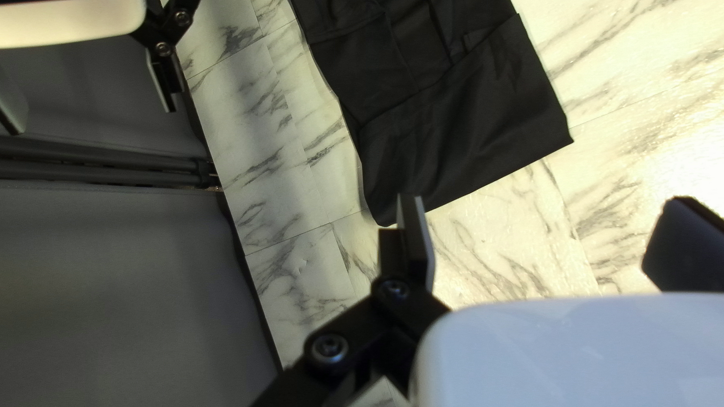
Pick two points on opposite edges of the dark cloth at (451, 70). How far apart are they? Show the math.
Real size ≈ 25.9 cm
Edge pixels: (342, 111), (529, 41)
Size in pixels = √((529 - 342)² + (111 - 41)²) = 200 px
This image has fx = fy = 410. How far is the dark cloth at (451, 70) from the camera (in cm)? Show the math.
Distance = focal length × real size / size in pixels = 410 × 25.9 / 200 = 53.1 cm
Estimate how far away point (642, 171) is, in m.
0.49
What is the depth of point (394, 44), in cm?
56.4
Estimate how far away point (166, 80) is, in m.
0.26
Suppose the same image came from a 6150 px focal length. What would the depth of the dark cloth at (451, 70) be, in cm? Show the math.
Distance = focal length × real size / size in pixels = 6150 × 25.9 / 200 = 796.4 cm
